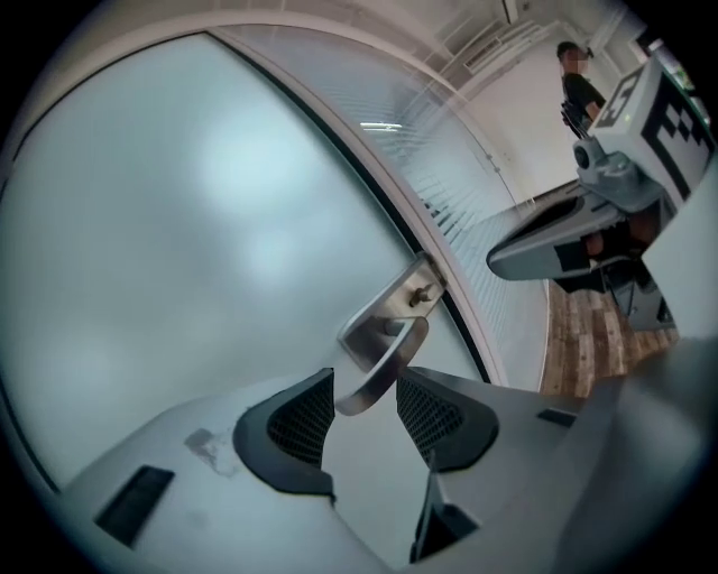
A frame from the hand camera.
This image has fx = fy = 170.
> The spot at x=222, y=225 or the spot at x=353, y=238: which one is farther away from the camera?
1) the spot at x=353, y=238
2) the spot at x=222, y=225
1)
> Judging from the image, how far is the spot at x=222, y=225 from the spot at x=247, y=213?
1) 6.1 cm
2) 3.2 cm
2)
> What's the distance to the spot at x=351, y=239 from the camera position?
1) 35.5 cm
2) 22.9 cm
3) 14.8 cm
2)
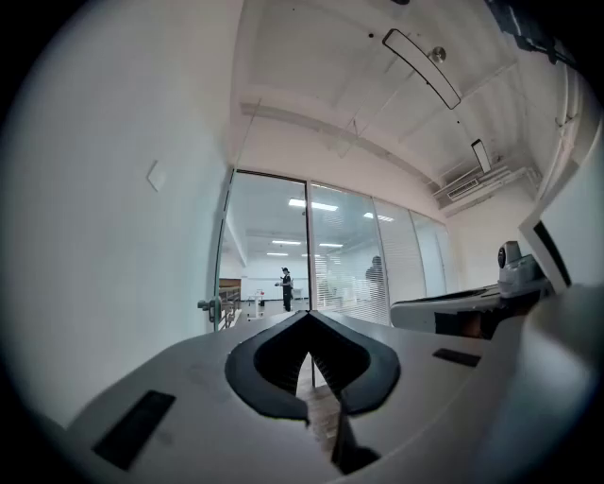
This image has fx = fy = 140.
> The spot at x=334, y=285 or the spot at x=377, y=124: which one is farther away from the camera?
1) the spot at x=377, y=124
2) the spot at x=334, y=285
1)
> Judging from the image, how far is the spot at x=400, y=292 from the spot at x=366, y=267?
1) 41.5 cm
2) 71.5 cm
2)
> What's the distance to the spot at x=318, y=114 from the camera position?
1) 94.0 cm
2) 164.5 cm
2)
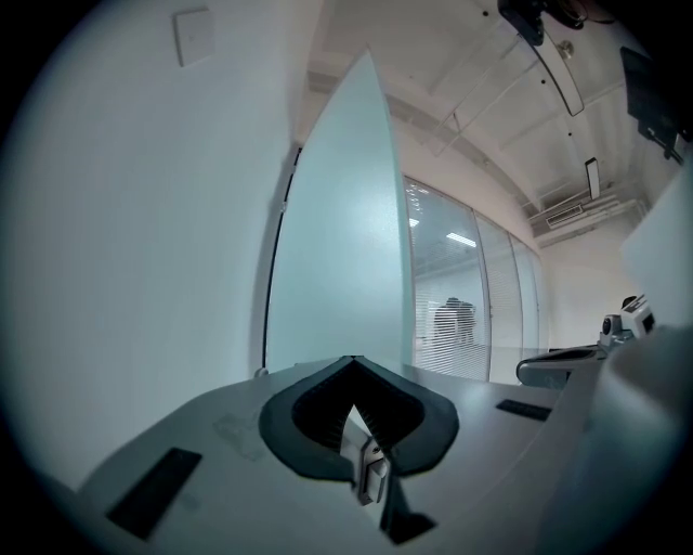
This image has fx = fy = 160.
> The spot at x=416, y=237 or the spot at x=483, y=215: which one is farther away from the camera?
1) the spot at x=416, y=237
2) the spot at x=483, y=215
2)
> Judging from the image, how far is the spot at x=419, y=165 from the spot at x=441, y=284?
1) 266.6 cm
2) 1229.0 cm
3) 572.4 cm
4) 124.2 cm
4)
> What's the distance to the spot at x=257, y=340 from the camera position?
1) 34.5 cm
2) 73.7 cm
2)
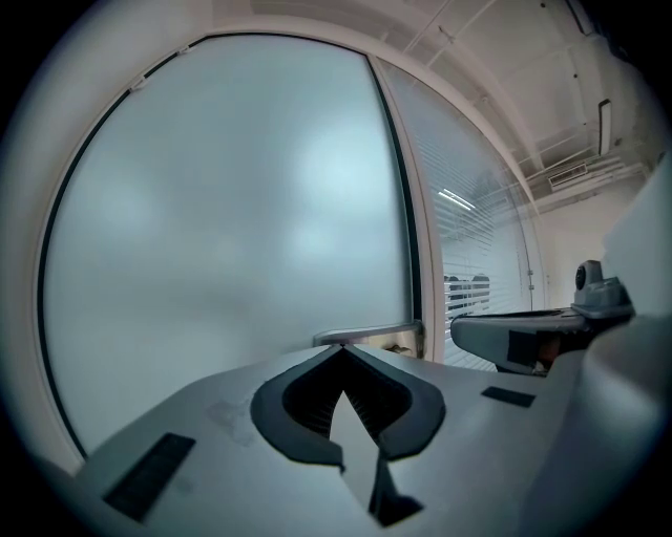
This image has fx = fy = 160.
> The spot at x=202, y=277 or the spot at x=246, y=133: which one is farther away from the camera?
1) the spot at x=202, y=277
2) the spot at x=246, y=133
2)
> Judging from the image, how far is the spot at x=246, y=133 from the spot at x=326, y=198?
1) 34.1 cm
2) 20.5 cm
2)
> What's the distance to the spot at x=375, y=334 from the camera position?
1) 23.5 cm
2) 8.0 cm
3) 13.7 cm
1)
